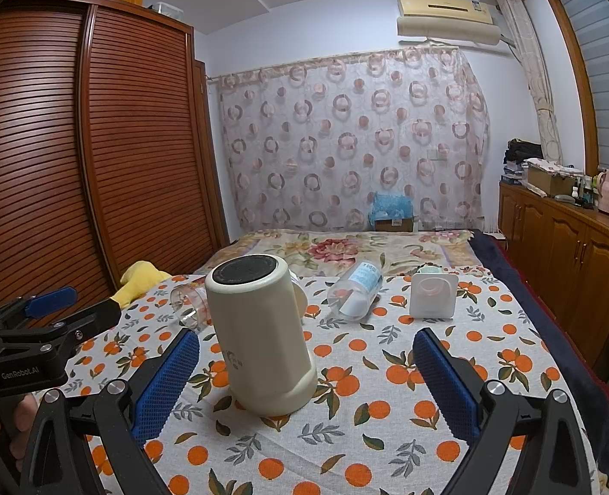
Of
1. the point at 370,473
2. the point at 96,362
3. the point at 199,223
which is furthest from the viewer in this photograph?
the point at 199,223

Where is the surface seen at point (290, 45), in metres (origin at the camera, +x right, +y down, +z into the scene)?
(-0.123, -1.779, 1.834)

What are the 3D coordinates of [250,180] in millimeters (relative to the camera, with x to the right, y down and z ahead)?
(-488, -609, 2331)

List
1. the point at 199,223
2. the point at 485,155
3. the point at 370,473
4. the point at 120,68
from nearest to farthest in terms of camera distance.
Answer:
the point at 370,473, the point at 120,68, the point at 199,223, the point at 485,155

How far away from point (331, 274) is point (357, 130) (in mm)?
1409

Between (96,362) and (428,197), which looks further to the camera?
(428,197)

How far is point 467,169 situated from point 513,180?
1.361 ft

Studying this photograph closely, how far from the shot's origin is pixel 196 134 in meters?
1.278

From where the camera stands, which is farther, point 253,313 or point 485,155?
point 485,155

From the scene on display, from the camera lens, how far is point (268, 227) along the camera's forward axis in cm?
244.6

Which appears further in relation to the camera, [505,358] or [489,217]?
[489,217]

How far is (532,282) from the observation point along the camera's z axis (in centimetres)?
123.7

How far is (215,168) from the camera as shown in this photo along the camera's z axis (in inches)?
86.33

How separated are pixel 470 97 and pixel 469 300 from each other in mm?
2088

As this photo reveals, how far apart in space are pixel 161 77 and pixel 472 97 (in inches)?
84.99

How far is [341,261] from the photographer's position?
1199mm

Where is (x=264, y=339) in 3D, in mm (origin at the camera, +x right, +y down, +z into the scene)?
(-30, 69, 189)

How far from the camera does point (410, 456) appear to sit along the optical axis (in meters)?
0.147

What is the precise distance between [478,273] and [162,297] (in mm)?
1031

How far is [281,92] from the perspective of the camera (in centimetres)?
198.8

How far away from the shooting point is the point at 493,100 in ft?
4.984

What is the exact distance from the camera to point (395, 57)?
164.8 centimetres

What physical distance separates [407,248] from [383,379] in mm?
1102
